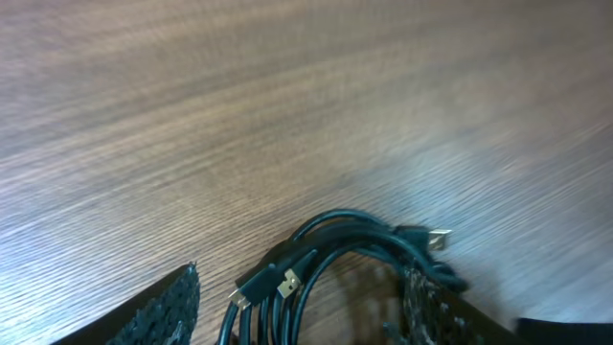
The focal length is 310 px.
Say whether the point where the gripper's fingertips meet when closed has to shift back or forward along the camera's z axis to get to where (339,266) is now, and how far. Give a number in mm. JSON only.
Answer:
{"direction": "forward", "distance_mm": 104}

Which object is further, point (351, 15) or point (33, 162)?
point (351, 15)

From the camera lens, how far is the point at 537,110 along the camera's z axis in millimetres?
282

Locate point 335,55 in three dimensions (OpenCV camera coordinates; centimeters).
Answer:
(2.3, -9.6, 25.2)

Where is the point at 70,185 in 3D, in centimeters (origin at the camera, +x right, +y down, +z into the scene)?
(-13.9, 0.7, 18.1)

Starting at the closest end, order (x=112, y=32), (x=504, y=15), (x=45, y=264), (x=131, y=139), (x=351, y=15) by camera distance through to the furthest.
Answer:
(x=45, y=264)
(x=131, y=139)
(x=112, y=32)
(x=351, y=15)
(x=504, y=15)

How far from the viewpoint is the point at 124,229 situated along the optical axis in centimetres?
18.0

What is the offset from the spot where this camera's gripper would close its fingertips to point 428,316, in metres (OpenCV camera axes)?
(0.032, 0.003, -0.016)

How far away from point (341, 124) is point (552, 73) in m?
0.234

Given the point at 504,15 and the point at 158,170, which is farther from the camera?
the point at 504,15

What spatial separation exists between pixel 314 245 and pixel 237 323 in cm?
6.4

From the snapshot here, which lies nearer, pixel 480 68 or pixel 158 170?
pixel 158 170

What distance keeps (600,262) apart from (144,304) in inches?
12.77

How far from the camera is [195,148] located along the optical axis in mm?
203

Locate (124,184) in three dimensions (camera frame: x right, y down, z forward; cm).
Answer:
(-11.0, 0.7, 18.7)

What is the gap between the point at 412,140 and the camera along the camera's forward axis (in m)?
0.241

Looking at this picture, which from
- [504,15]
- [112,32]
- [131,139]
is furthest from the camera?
[504,15]

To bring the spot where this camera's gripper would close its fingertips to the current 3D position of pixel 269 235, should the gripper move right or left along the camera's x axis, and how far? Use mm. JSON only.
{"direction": "left", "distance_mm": 23}

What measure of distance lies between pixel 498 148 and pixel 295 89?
175 mm

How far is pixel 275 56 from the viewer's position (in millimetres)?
239

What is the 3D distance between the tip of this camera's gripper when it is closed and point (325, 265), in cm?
7.8

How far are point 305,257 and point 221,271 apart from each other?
0.054 meters

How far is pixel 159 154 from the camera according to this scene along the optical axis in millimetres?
197

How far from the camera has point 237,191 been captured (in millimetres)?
200

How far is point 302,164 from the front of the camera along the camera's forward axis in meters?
0.216

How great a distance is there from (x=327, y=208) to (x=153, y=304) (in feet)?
0.489

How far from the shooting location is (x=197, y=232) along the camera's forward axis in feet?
0.616
